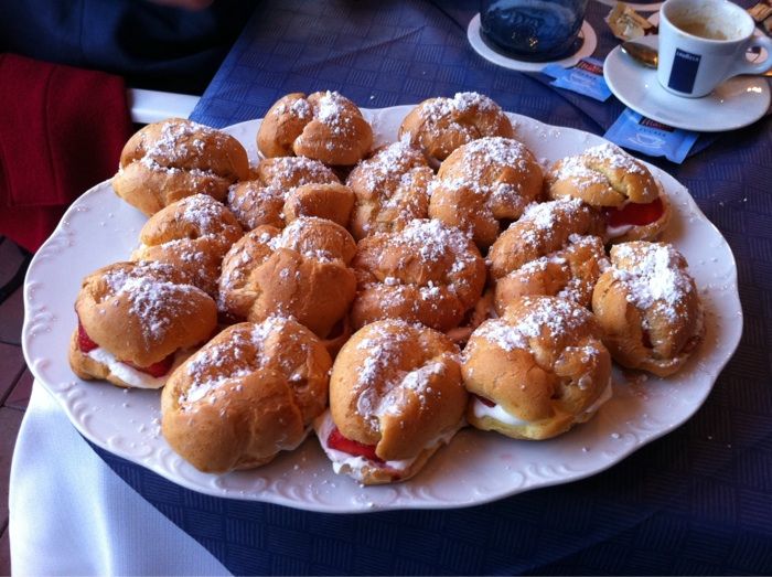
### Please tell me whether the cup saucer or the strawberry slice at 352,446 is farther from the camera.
the cup saucer

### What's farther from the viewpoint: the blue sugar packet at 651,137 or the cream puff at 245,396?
the blue sugar packet

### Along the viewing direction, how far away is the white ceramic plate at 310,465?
about 54 centimetres

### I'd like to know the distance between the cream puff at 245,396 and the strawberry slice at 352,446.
about 6 centimetres

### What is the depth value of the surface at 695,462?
about 56 centimetres

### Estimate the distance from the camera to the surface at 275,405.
about 52 centimetres

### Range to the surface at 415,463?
about 53 centimetres

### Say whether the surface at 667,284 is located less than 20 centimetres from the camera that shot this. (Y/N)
N

